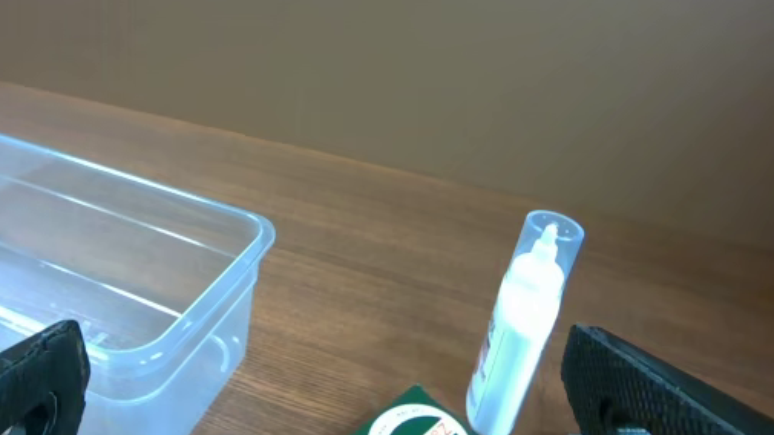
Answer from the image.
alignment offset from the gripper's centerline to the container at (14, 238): left: 26.3 centimeters; down: 14.7 centimeters
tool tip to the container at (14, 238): 40.0 centimeters
